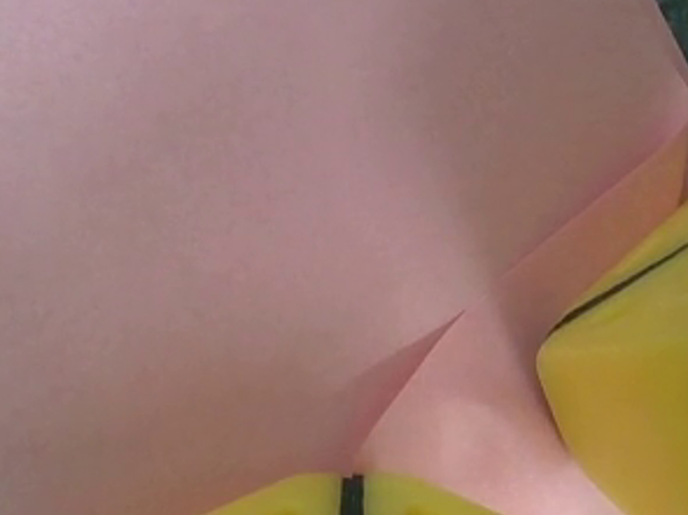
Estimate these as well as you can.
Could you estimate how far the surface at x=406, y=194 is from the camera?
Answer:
98 mm.
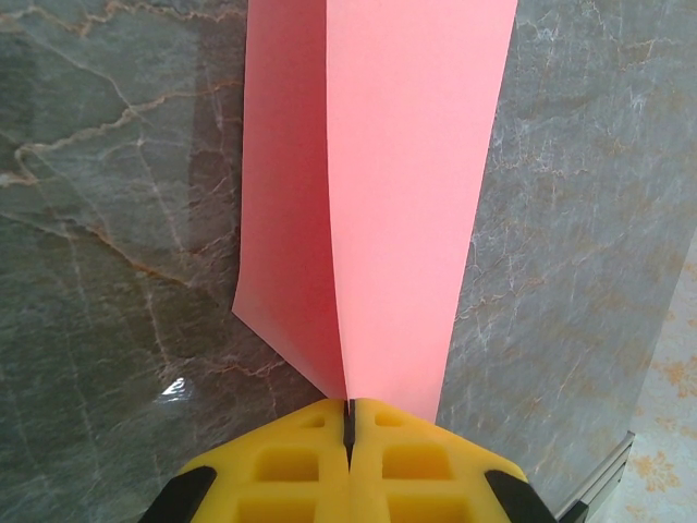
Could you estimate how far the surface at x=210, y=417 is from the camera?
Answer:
105 mm.
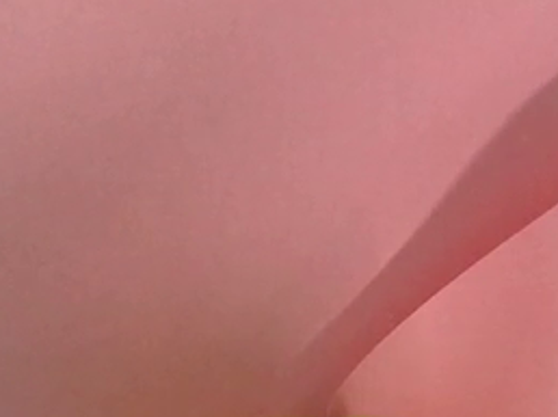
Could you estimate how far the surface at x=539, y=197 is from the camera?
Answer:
101 mm.
